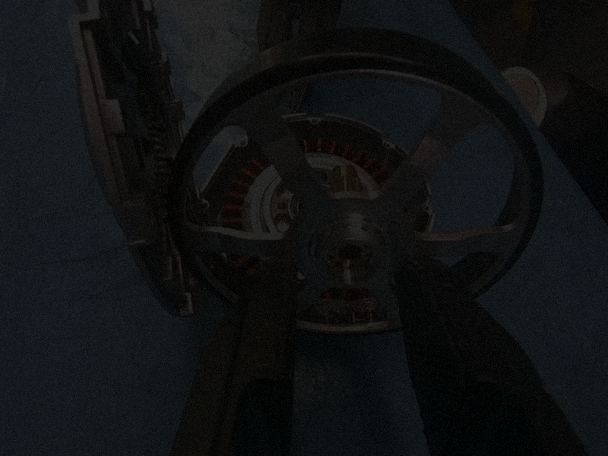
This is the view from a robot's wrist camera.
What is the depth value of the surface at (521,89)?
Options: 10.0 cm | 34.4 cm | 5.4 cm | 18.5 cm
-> 34.4 cm
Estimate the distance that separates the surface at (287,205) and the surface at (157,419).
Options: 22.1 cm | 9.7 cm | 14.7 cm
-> 9.7 cm
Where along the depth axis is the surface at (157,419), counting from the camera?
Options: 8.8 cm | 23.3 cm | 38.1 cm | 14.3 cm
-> 14.3 cm
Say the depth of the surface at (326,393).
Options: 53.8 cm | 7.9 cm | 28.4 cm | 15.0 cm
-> 15.0 cm
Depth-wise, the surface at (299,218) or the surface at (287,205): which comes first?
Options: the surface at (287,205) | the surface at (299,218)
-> the surface at (299,218)
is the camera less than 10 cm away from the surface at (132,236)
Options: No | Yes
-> Yes
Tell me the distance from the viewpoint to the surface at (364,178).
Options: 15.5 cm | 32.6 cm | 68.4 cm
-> 15.5 cm
